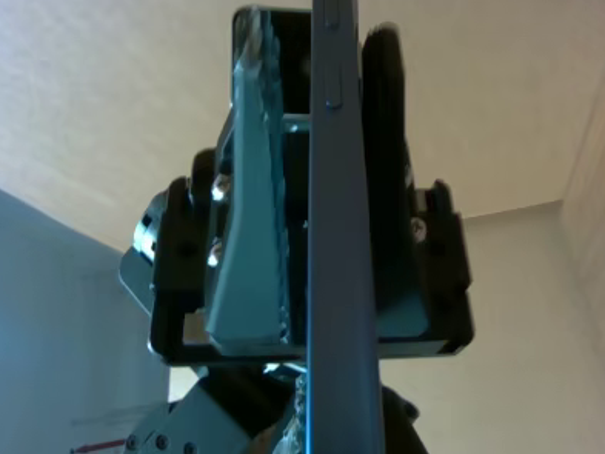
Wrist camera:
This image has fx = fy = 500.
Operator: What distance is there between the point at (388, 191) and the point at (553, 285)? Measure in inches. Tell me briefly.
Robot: The real-world distance between the point at (388, 191) and the point at (553, 285) is approximately 33.9 inches.
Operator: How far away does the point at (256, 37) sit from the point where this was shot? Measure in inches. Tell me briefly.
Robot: The point at (256, 37) has a depth from the camera of 3.9 inches.
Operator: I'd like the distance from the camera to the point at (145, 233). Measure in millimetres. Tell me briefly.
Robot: Looking through the camera, the point at (145, 233) is about 251 millimetres away.
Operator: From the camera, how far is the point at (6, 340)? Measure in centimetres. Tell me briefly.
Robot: The point at (6, 340) sits 174.2 centimetres from the camera.
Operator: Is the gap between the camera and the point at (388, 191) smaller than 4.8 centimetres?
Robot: no
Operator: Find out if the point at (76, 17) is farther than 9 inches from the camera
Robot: yes
